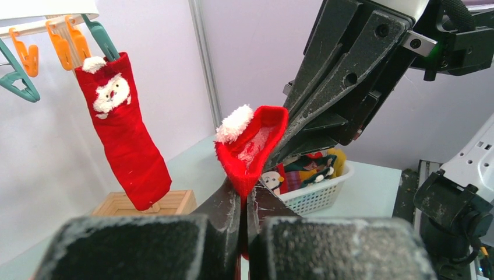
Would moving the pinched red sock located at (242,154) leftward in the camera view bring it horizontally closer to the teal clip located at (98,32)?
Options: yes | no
yes
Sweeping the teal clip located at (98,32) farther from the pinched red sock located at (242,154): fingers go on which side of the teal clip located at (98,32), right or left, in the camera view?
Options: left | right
right
